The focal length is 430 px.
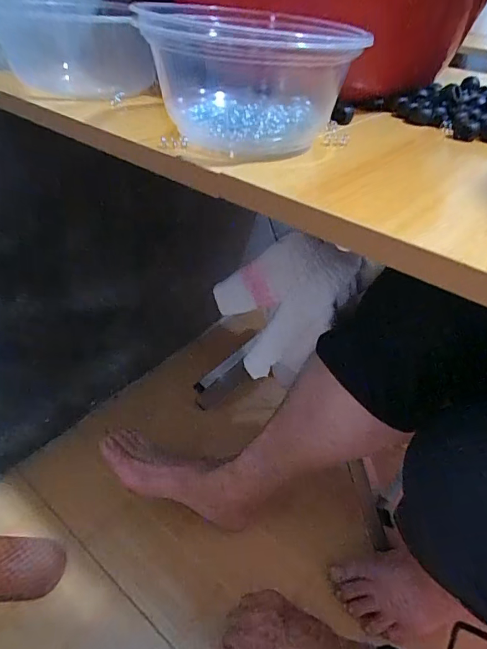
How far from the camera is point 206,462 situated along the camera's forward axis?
0.548 meters

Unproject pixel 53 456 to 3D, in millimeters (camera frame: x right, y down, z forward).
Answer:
(-290, 201, 656)

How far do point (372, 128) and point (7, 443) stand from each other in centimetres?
60.5

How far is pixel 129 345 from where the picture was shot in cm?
69.9

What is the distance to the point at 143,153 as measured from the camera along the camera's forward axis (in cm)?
26.4

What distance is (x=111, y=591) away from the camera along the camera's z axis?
0.516 metres

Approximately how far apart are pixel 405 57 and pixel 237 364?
46.1cm

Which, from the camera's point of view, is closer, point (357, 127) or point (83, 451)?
point (357, 127)

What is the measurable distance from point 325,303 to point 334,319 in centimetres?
1.9

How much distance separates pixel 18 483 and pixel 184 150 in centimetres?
56.8

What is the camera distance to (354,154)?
28.1cm

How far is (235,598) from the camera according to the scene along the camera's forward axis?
51.8 centimetres

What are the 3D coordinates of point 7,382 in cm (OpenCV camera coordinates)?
(-31.2, 7.6, 56.7)

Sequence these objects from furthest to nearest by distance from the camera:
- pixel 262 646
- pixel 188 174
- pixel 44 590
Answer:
pixel 44 590, pixel 262 646, pixel 188 174

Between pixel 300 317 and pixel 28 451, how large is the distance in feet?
1.550

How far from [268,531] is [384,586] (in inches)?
5.96

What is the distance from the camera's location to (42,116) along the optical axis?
1.029ft

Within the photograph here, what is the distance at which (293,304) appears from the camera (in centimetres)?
42.1

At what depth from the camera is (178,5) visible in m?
0.273

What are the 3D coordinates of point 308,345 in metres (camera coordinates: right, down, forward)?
(0.067, 0.021, 0.436)

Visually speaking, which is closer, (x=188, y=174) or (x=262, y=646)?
(x=188, y=174)

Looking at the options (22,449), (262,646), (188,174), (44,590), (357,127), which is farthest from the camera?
(22,449)

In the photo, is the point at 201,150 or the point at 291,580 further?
the point at 291,580
